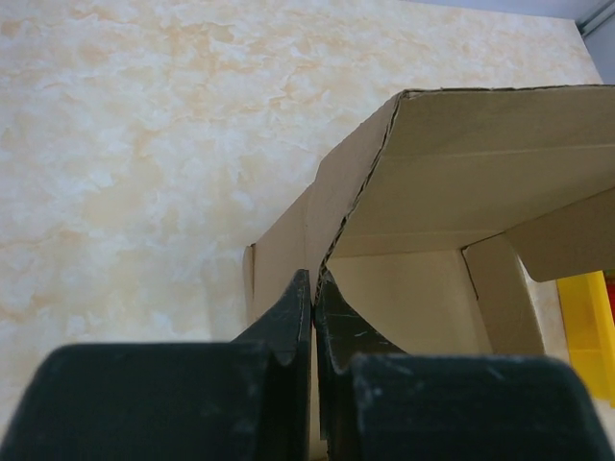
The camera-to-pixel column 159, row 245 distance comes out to 34.0 cm.
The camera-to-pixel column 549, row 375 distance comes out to 3.2 cm.
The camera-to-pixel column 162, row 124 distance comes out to 37.6 cm.
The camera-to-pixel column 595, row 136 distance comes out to 16.6 cm.
